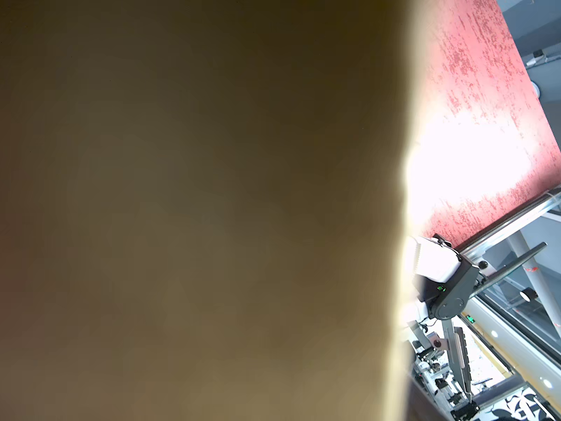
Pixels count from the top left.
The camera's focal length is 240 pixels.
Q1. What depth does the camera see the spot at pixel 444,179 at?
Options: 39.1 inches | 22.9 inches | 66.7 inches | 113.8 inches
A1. 22.9 inches

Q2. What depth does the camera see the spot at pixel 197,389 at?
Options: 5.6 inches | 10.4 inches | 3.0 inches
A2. 3.0 inches

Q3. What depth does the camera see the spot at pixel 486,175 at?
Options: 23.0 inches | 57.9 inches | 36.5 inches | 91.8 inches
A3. 23.0 inches

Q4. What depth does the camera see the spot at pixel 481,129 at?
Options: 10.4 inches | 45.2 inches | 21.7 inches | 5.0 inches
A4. 21.7 inches

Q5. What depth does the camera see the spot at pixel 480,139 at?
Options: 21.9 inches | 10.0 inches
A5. 21.9 inches

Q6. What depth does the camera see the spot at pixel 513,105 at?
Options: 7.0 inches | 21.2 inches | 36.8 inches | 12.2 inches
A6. 21.2 inches

